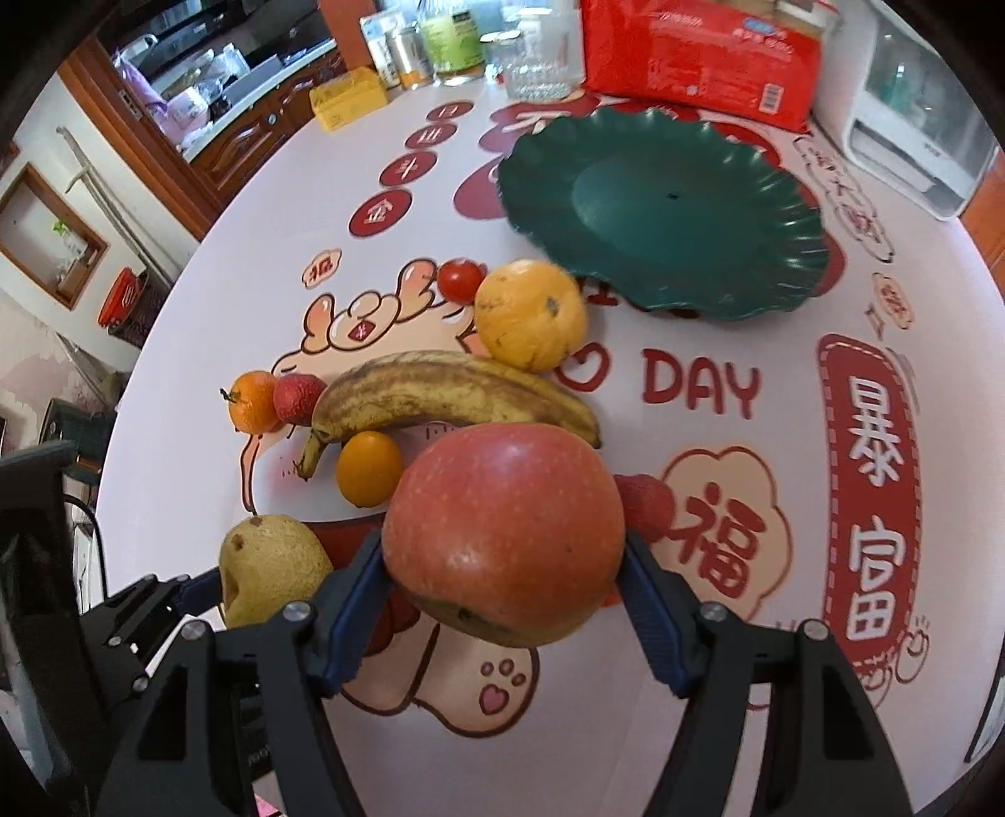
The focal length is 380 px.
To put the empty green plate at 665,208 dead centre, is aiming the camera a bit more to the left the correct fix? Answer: no
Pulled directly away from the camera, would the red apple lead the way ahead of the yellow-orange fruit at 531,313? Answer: no
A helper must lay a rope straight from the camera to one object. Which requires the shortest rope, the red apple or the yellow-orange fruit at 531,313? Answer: the red apple
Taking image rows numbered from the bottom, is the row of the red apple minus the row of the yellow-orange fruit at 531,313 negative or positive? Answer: negative
